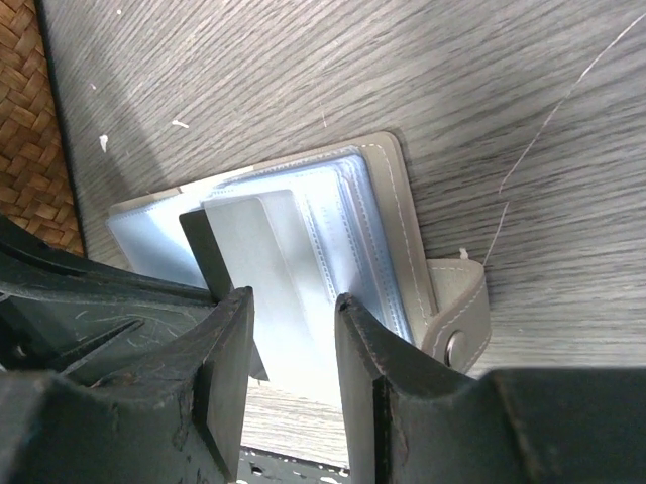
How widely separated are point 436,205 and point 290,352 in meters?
0.092

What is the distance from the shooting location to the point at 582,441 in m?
0.031

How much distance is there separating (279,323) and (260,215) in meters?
0.047

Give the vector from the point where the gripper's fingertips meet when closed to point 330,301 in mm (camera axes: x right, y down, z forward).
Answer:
(13, 2, 9)

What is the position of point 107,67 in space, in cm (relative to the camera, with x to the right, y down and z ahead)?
(-9.5, -7.7, 18.7)

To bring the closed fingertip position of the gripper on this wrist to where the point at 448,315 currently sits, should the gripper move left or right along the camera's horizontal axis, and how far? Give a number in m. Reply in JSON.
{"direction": "right", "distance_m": 0.043}

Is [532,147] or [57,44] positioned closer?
[532,147]

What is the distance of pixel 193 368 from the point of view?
78mm

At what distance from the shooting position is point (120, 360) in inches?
7.10

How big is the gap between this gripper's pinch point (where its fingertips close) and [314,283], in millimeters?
13

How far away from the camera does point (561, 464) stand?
30 millimetres

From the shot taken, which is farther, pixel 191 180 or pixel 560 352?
pixel 191 180

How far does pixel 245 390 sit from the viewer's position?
121 mm

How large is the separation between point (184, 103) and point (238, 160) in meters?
0.033

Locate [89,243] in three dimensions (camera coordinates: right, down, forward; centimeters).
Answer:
(-14.8, 0.1, 26.9)

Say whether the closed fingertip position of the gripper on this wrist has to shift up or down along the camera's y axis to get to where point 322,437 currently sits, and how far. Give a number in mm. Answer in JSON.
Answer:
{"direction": "down", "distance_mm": 74}

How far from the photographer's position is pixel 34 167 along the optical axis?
0.224 metres

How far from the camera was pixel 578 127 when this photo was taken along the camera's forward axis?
10.0 cm

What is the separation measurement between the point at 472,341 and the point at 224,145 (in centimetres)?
11.1

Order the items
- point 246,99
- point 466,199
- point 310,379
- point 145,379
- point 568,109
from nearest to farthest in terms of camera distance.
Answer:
point 145,379
point 568,109
point 466,199
point 246,99
point 310,379

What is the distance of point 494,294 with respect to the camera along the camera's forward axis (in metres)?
0.128

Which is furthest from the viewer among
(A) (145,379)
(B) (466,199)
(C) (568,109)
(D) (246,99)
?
(D) (246,99)

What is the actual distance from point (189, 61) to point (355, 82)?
0.230 feet

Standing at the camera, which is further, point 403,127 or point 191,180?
point 191,180

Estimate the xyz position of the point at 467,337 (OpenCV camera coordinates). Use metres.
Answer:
(0.039, 0.026, 0.120)

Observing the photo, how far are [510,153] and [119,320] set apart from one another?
0.154m

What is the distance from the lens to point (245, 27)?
0.139m
